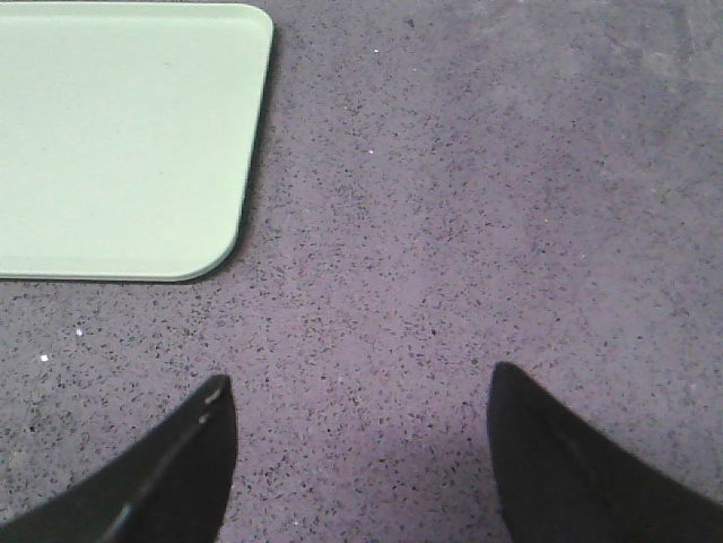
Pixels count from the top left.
1. Please tell me the depth of the point at [363, 320] as seen from the camera. Answer in centimetres. Format: JSON
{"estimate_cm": 31.8}
2. Please determine how far apart the point at [198, 265] and the point at [558, 221] are. Answer in centimetres. Format: JSON
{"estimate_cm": 22.4}
3. Compared with the point at [198, 265], is the point at [345, 35] closer to the camera? Format: JSON
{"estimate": false}
4. Less than 30 centimetres between the lens and the point at [592, 112]? Format: JSON
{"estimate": false}
